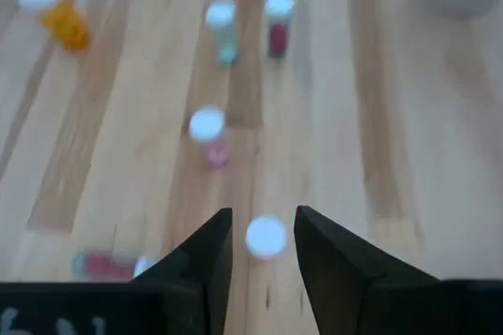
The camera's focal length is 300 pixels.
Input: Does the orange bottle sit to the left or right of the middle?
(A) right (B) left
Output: (B)
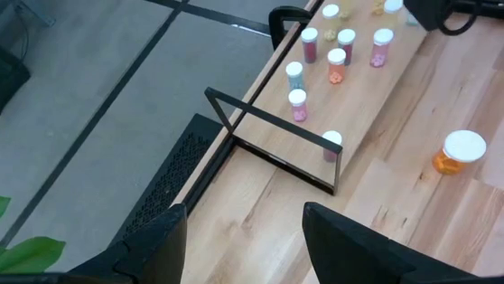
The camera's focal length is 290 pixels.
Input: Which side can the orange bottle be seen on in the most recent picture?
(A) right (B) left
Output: (A)
